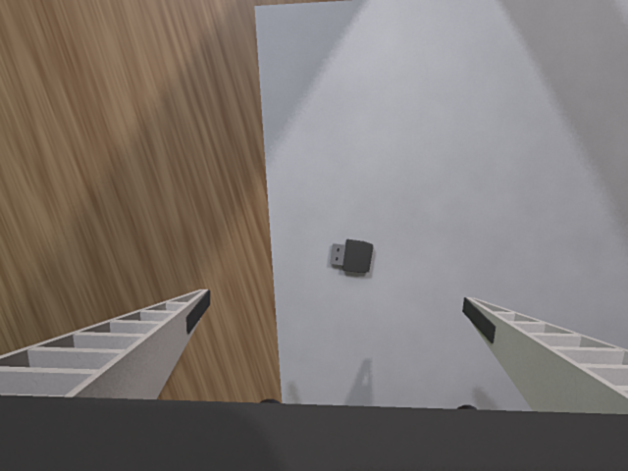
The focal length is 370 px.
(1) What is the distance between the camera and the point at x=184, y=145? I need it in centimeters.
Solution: 24.4 centimeters
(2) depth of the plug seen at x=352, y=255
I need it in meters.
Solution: 0.247 meters
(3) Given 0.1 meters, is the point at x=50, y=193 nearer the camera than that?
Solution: no
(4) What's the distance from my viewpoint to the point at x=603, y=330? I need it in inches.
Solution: 10.3 inches
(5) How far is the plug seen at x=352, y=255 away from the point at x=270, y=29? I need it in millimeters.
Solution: 151 millimeters
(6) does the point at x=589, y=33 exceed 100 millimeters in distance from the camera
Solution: yes
